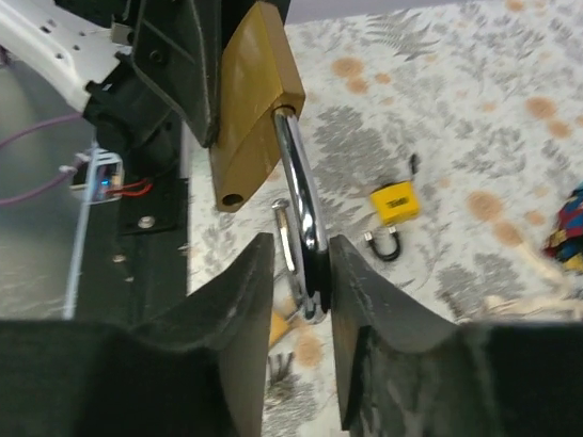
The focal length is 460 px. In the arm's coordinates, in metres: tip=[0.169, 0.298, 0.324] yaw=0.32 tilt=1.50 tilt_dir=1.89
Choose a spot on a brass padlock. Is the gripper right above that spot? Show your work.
Brass padlock: at (261, 77)
Spot straight below the gripper: (301, 243)
Error right in the picture ≈ -0.012 m
Error up in the picture ≈ 0.050 m
Picture right, in the arm's axes = (cos(yaw), sin(yaw)) = (cos(0.32), sin(0.32)) = (0.949, 0.315)
Picture up, in the arm's axes = (-sin(yaw), cos(yaw)) = (-0.315, 0.949)
Move = error right × picture right + error up × picture up = -0.012 × (0.949, 0.315) + 0.050 × (-0.315, 0.949) = (-0.027, 0.044) m
Goal = tip + move = (0.169, 0.298) + (-0.027, 0.044) = (0.142, 0.342) m
Length of the move = √((-0.027)² + 0.044²) = 0.052 m
Lined up (within 0.02 m)? 0.052 ≥ 0.02, so no
